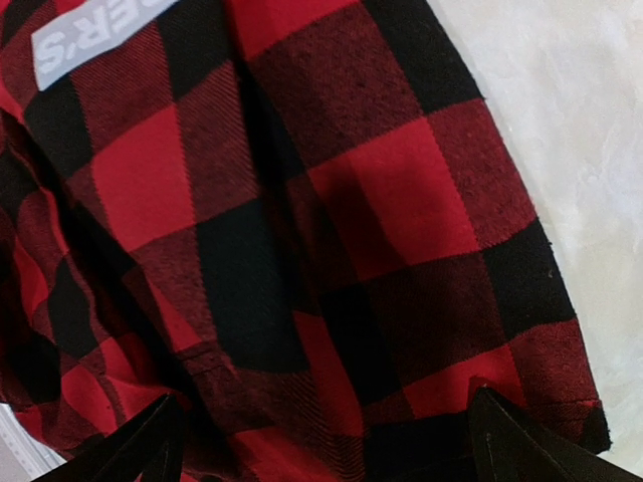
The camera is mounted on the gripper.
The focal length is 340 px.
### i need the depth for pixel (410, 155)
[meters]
Around 0.083 m.

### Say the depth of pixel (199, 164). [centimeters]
Around 8.8 cm.

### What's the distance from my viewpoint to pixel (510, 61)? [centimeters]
Around 9.1 cm.

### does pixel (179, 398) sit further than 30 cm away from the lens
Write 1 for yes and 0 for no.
0

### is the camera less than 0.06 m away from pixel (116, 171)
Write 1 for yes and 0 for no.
0

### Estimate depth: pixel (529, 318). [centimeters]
Around 8.6 cm.

